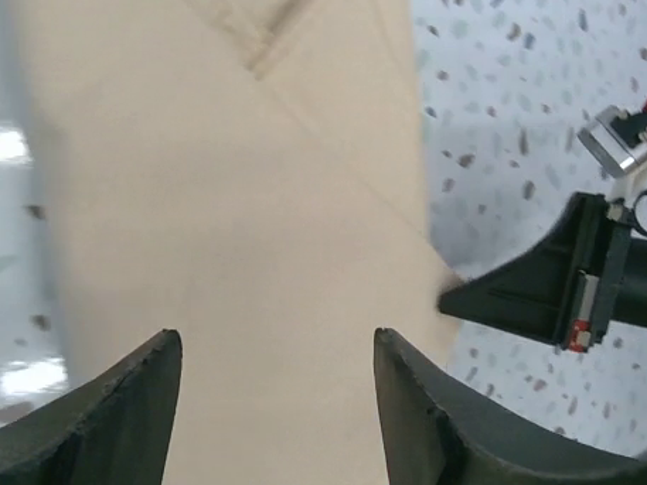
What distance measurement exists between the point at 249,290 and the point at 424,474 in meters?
0.239

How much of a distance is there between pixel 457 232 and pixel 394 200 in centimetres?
9.3

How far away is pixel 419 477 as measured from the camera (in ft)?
0.320

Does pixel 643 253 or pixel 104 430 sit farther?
pixel 643 253

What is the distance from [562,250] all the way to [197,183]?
0.764 feet

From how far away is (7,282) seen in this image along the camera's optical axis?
28.2 cm

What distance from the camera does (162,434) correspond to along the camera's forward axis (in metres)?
0.125

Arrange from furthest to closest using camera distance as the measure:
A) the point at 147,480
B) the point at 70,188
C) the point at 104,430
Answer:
the point at 70,188, the point at 147,480, the point at 104,430

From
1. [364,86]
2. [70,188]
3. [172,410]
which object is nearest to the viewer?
[172,410]

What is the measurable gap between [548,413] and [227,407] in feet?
1.336

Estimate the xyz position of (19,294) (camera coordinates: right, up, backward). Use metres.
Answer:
(-0.161, -0.028, -0.286)

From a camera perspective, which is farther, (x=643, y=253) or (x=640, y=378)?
(x=640, y=378)

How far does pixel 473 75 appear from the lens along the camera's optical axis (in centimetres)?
46.4

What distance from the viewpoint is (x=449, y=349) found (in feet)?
1.425

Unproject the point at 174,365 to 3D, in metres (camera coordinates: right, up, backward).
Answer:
(-0.038, -0.031, -0.139)

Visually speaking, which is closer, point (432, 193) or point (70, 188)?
point (70, 188)

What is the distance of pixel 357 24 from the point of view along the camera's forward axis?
0.389m

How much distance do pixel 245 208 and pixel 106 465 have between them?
0.253m

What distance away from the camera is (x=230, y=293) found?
31.9 centimetres

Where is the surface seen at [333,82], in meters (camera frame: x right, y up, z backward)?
(0.007, 0.110, -0.380)

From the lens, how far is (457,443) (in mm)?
76

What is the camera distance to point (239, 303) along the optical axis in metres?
0.320

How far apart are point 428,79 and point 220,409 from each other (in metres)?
0.293
